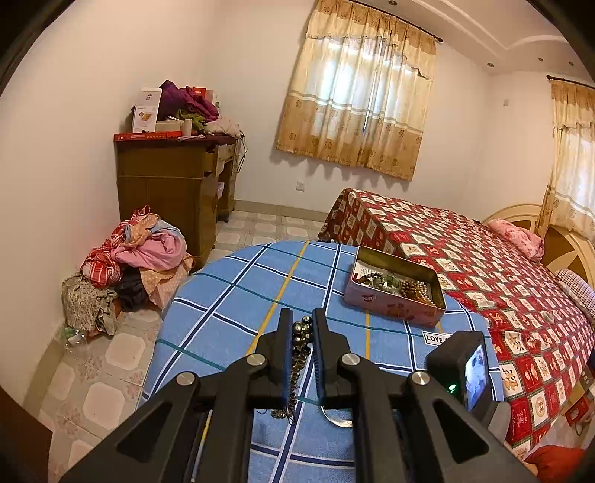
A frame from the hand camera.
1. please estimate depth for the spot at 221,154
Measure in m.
I'd say 1.100 metres.
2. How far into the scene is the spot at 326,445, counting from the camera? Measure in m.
0.173 metres.
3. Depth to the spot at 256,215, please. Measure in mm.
The camera is 2285 millimetres from the spot at 256,215.
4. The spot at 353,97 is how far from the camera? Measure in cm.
I'd estimate 178.9 centimetres.
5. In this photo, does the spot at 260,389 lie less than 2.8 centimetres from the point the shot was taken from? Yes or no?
no
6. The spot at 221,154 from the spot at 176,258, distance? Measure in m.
My estimate is 0.602 metres.
